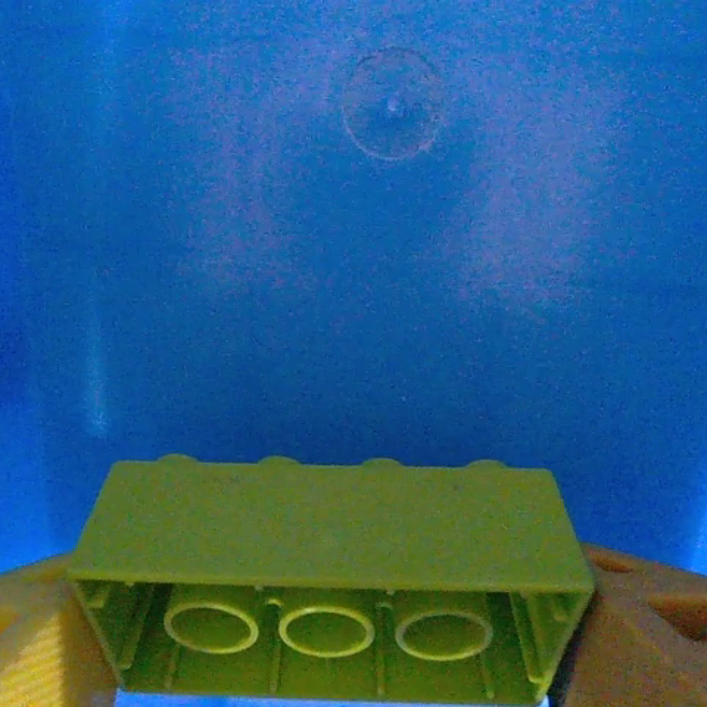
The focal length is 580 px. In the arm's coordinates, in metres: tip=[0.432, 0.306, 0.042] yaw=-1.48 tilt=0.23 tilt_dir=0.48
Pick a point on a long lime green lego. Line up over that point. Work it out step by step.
Long lime green lego: at (382, 581)
Going straight down, the gripper lands at: (330, 573)
Gap right in the picture: about 0.008 m
Gap up in the picture: about 0.014 m
Picture right, in the arm's axes = (cos(yaw), sin(yaw)) = (cos(-1.48), sin(-1.48)) = (0.091, -0.996)
Picture up, in the arm's axes = (-sin(yaw), cos(yaw)) = (0.996, 0.091)
Move = gap right * picture right + gap up * picture up = 0.008 * (0.091, -0.996) + 0.014 * (0.996, 0.091) = (0.015, -0.007) m
New position = tip + move = (0.432, 0.306) + (0.015, -0.007) = (0.447, 0.299) m
Distance to move = sqrt(0.015^2 + (-0.007)^2) = 0.017 m
Lined up before the move (within 0.02 m)? 0.017 < 0.02, so yes
